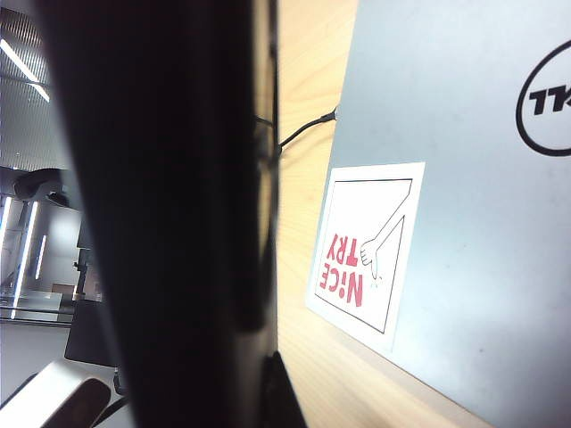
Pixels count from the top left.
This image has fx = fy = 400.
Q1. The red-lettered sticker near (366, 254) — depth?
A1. 222 millimetres

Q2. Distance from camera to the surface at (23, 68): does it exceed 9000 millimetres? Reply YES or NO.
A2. NO

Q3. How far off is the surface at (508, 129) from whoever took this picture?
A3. 153 millimetres

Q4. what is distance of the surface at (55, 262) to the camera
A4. 4360 millimetres

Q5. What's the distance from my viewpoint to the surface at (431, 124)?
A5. 192 millimetres

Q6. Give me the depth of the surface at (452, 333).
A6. 161 millimetres

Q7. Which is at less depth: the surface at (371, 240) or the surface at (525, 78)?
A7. the surface at (525, 78)

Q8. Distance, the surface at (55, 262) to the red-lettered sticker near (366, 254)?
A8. 4889 millimetres

